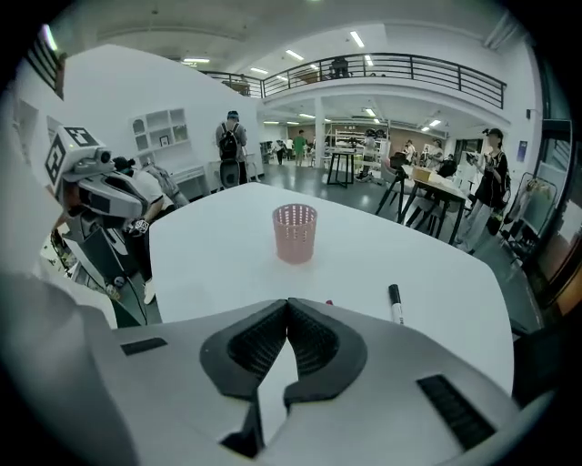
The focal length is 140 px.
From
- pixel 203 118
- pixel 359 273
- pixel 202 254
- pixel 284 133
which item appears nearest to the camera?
pixel 359 273

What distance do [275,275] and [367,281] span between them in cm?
18.2

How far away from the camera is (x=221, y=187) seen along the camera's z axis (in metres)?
3.05

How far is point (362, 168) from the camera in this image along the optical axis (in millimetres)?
3928

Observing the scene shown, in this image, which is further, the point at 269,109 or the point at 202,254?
the point at 269,109

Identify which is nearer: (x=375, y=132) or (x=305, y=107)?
(x=375, y=132)

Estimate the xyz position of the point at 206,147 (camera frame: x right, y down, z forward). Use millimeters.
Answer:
(-1733, -1754, 2410)

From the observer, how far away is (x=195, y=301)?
0.21 meters

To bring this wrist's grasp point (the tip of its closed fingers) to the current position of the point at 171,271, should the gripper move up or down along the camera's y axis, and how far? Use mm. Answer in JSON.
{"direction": "down", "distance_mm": 47}

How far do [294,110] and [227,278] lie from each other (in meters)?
6.16

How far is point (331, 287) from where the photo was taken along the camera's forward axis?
9.25 inches

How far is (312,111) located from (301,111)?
0.42 meters

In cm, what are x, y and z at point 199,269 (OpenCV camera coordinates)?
(-20.3, 9.0, 27.6)

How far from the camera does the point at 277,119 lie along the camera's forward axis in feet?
14.52

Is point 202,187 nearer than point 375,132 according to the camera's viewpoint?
Yes

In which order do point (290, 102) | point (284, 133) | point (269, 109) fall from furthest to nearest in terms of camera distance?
point (284, 133), point (269, 109), point (290, 102)

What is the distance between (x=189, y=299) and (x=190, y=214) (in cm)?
42.1

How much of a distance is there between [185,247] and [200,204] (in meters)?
0.33

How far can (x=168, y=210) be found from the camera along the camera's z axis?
105.1 cm

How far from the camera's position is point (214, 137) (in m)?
2.45

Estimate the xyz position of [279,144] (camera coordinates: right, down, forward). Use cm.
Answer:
(-35.3, -338.2, 487.1)

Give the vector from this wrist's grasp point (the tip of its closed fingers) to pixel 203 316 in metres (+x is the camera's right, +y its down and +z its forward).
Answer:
(-0.140, 0.095, 0.086)

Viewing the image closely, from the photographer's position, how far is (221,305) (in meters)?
0.21

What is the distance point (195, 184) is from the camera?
2559 millimetres

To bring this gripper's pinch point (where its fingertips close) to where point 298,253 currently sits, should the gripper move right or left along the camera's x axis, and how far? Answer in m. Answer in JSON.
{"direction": "right", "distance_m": 0.026}

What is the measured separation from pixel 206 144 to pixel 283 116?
3520mm

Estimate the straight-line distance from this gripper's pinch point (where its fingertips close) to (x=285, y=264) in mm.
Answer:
180
